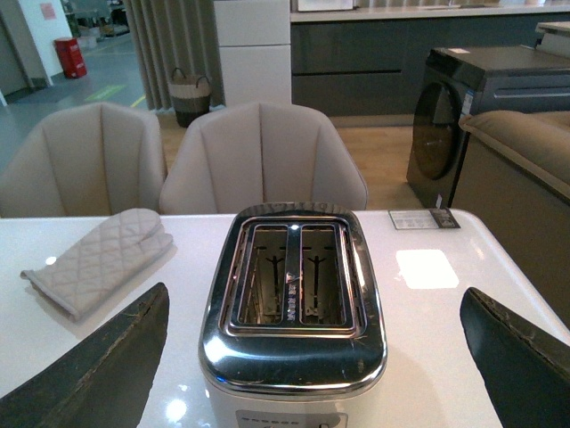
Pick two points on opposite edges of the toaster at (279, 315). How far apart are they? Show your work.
True size ≈ 15.2 cm
Opposite edges: (204, 315), (381, 315)
Size in the image = 381 − 204 = 177 px
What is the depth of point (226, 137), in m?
0.893
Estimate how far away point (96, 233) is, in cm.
68.3
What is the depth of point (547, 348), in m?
0.074
